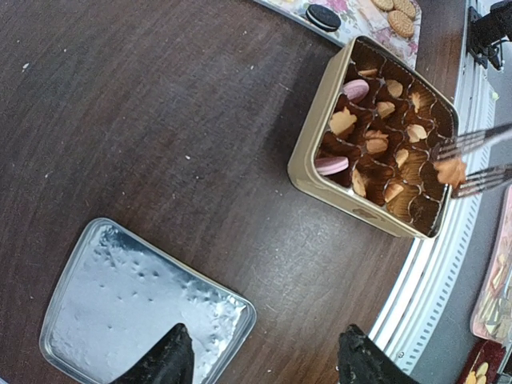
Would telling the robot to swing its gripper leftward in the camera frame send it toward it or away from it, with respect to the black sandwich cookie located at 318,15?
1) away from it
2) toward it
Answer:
1)
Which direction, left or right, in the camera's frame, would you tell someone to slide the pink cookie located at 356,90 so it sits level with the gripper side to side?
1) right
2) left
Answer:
2)
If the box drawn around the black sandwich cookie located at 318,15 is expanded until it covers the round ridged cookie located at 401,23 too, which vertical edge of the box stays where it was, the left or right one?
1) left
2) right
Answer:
1)
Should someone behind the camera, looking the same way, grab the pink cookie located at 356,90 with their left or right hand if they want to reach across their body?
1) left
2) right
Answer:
1)
